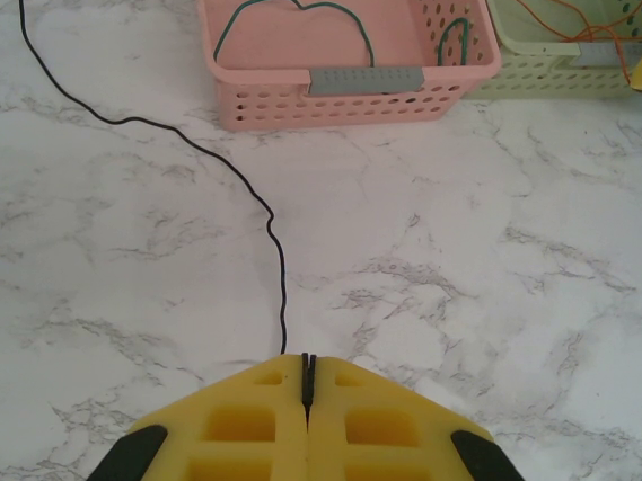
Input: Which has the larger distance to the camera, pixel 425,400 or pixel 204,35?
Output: Pixel 204,35.
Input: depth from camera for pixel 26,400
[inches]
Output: 10.6 inches.
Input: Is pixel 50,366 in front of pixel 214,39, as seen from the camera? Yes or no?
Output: Yes.
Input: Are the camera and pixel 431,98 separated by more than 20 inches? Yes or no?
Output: No.
